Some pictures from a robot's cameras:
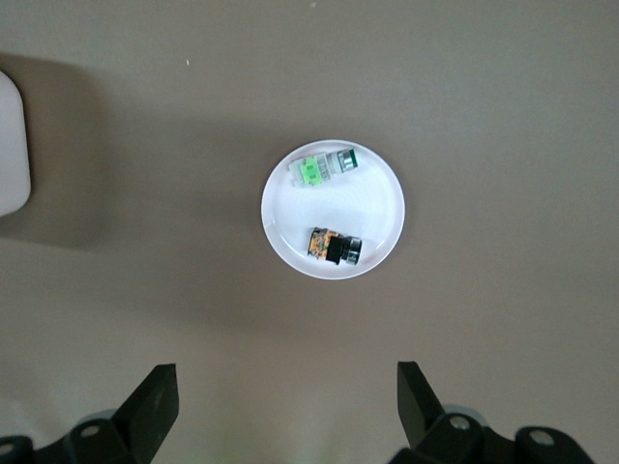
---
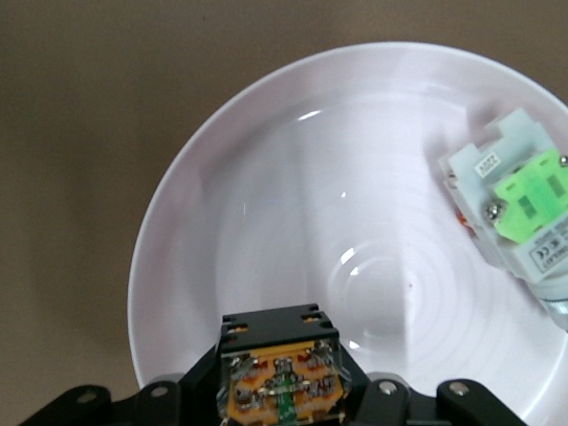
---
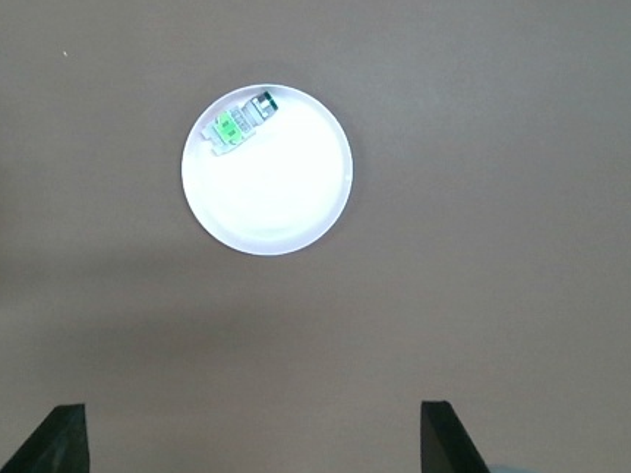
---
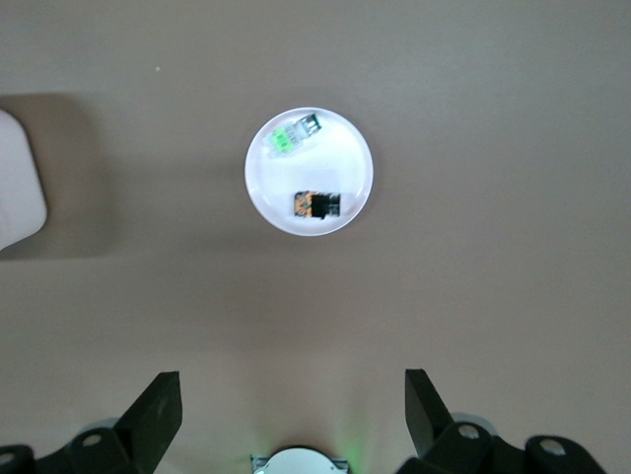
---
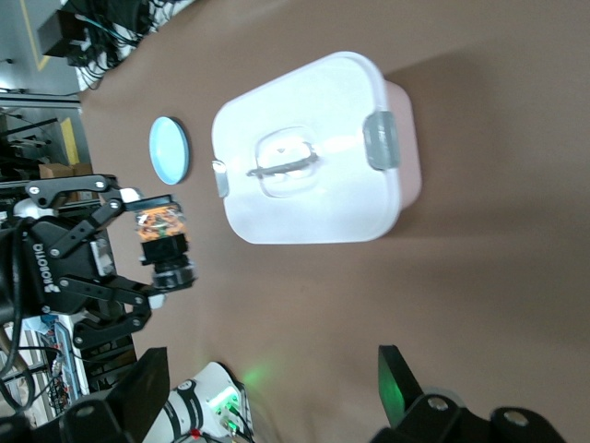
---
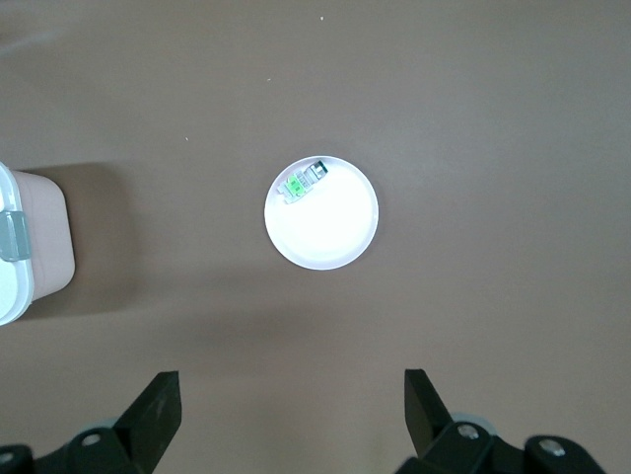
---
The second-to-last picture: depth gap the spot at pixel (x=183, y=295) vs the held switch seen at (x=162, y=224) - 83.4 centimetres
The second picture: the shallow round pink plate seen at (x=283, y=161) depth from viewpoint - 14.5 centimetres
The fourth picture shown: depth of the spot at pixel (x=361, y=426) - 69.6 centimetres
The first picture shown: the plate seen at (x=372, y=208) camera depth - 48.2 centimetres
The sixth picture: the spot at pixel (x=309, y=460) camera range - 67.0 centimetres
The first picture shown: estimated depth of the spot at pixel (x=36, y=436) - 67.3 centimetres
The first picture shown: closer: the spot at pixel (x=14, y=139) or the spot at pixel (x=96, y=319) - The spot at pixel (x=14, y=139)
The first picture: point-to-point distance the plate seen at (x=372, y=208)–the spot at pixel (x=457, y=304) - 18.4 centimetres
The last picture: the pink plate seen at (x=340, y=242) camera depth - 63.1 centimetres
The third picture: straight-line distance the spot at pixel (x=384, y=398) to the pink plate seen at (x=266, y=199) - 26.5 centimetres
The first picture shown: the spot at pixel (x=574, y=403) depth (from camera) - 54.3 centimetres
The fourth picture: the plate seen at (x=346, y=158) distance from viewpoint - 54.7 centimetres
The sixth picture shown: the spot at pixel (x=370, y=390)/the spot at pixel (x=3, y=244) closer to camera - The spot at pixel (x=3, y=244)
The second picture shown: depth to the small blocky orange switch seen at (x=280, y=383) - 10.1 centimetres
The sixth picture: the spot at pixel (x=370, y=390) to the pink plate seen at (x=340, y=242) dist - 26.2 centimetres
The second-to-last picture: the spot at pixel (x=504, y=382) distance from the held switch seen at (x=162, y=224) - 53.0 centimetres
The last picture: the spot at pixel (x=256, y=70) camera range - 61.9 centimetres
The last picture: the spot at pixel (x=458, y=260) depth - 63.2 centimetres
